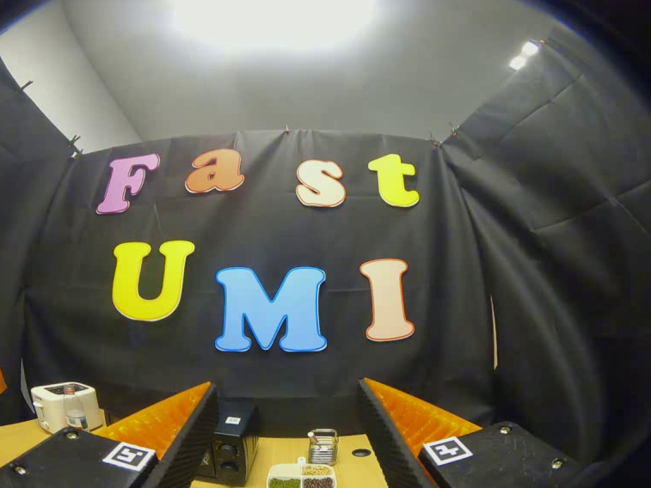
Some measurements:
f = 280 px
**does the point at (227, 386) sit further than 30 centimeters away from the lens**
Yep

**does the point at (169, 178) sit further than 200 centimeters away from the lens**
Nope

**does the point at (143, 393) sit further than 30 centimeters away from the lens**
Yep

